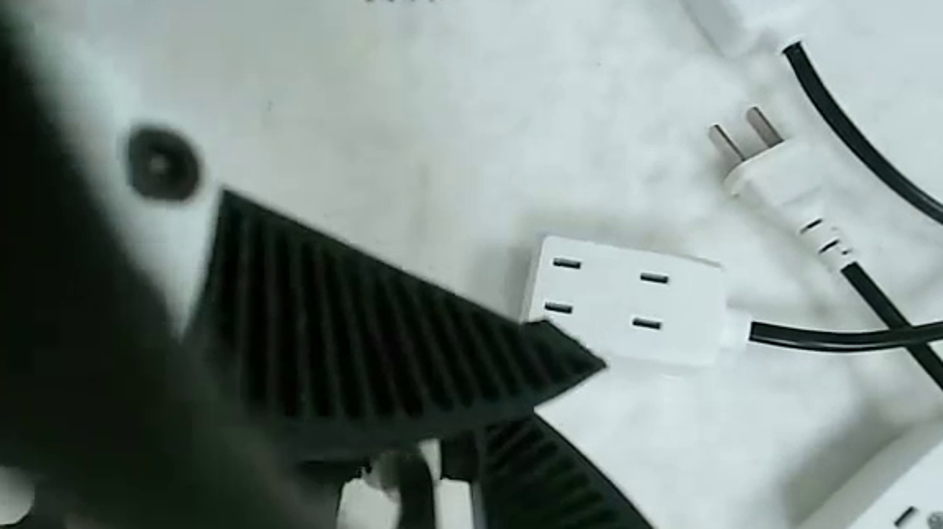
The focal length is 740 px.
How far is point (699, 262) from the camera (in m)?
0.186
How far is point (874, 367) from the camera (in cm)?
20.1
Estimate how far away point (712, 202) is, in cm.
21.5
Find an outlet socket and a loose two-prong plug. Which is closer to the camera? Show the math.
Outlet socket: at (626, 306), depth ≈ 18.3 cm
Loose two-prong plug: at (768, 166), depth ≈ 20.5 cm
Compare the depths: 18.3 < 20.5
Answer: outlet socket
